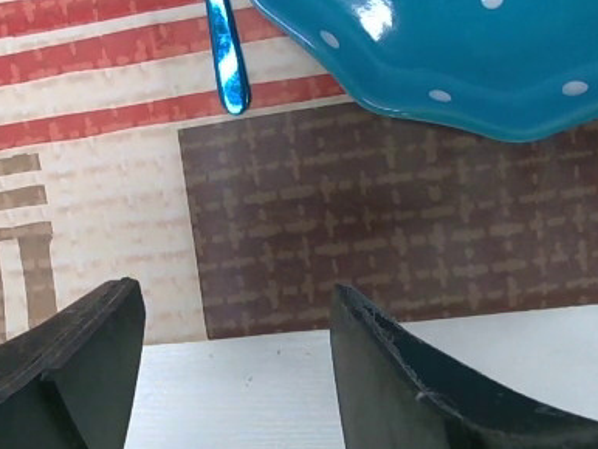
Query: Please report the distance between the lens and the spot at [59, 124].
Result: 228 millimetres
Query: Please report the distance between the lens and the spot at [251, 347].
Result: 247 millimetres
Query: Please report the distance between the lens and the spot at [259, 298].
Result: 240 millimetres
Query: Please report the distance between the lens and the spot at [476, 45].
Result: 212 millimetres
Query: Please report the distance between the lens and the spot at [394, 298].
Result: 238 millimetres
